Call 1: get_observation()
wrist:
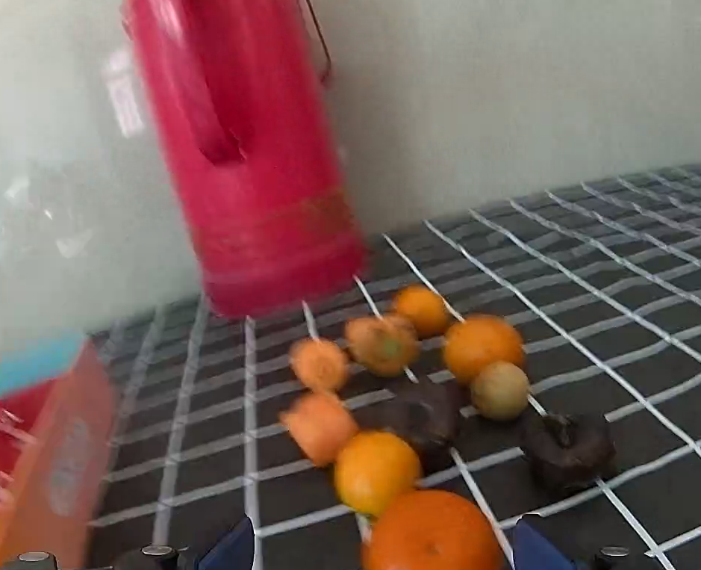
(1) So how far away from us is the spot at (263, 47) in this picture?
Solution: 39.3 centimetres
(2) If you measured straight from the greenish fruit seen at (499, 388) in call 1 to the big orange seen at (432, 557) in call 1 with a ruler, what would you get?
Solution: 10.8 centimetres
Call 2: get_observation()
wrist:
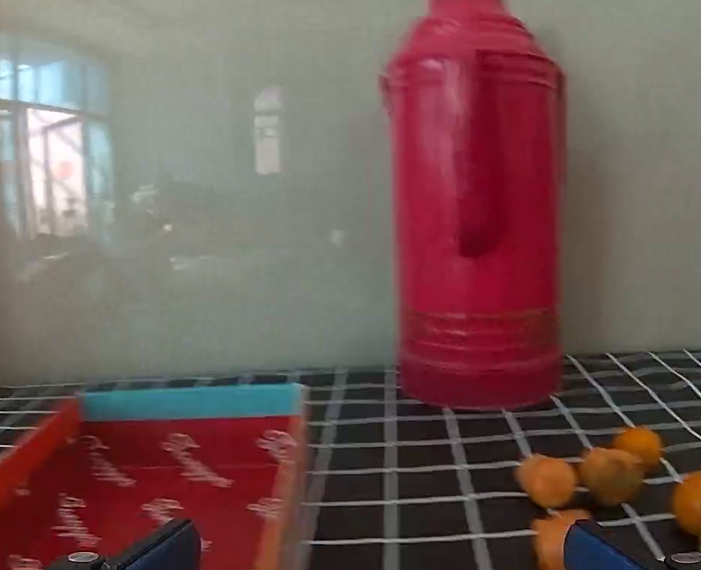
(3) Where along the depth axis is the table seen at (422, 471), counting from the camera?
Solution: 34.2 centimetres
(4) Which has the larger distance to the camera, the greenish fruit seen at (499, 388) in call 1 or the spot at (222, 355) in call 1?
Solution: the spot at (222, 355) in call 1
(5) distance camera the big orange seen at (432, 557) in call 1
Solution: 14.7 centimetres
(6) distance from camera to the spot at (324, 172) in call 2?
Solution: 55.7 centimetres
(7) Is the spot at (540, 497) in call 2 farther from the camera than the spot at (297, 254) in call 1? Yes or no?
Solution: no
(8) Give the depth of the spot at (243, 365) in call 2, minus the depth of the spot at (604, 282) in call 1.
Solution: 23.1 centimetres
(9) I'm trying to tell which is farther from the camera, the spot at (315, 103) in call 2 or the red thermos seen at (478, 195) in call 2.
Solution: the spot at (315, 103) in call 2
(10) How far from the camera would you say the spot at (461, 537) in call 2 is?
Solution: 26.6 centimetres
